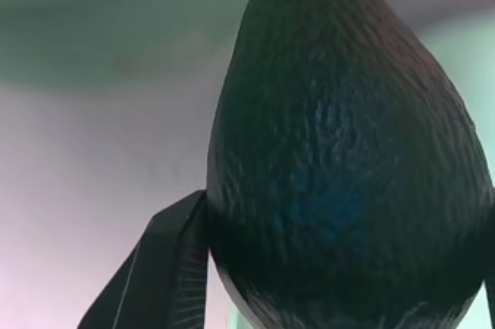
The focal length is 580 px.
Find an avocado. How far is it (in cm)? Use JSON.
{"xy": [350, 184], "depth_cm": 9.5}
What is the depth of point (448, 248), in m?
0.10
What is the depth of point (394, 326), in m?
0.10
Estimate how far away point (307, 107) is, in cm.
9.7
